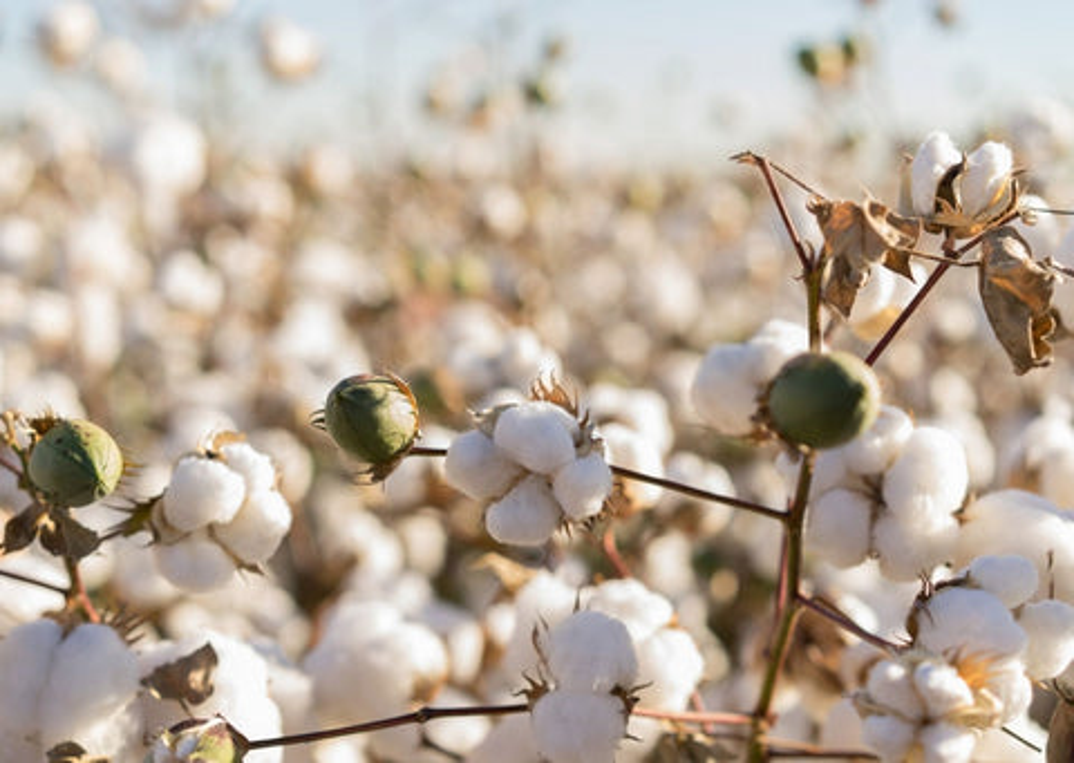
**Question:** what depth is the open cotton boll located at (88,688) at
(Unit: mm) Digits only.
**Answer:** 733

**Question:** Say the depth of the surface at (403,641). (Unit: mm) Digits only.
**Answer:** 874

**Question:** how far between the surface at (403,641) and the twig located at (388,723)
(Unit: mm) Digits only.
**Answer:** 178

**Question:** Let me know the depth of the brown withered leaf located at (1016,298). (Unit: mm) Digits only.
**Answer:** 688

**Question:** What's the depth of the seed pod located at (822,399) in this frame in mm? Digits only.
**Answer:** 630

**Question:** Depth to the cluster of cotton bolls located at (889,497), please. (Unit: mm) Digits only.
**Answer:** 721

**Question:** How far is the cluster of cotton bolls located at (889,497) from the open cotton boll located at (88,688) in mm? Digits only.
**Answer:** 313

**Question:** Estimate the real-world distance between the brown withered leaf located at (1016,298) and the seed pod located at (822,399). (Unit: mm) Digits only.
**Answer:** 104

